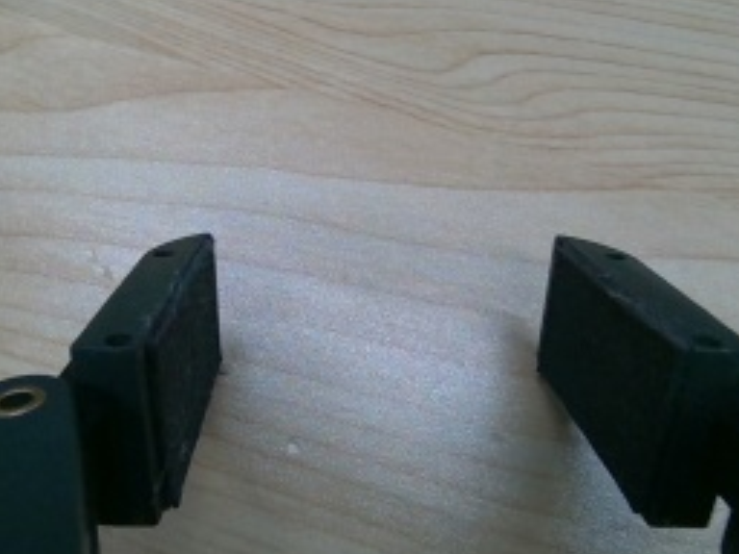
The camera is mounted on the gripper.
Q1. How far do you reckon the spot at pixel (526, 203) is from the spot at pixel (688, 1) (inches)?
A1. About 3.1 in.

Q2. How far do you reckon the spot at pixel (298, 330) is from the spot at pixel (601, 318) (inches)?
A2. About 2.1 in.

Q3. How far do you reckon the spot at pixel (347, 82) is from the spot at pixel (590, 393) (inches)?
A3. About 3.5 in.

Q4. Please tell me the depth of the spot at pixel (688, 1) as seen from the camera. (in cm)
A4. Depth: 16.0 cm.

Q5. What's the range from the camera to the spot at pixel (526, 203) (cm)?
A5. It's roughly 12.8 cm from the lens.

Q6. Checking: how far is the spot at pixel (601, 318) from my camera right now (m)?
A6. Maybe 0.082 m.

